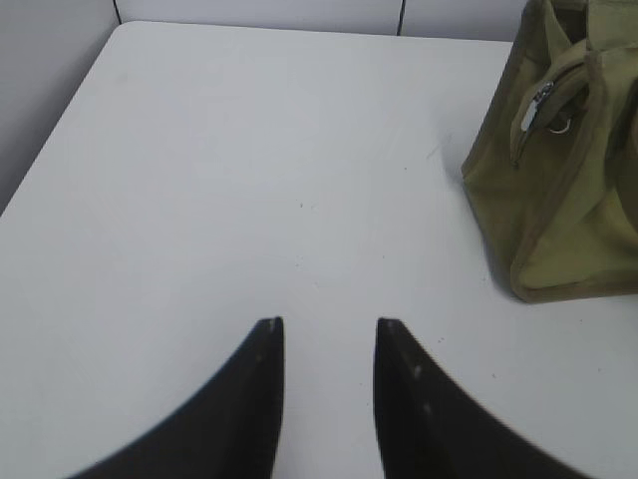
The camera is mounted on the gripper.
I need the distance between the fingertips and the bag at (x=568, y=191). Report lengths in cm. Answer: around 28.8 cm
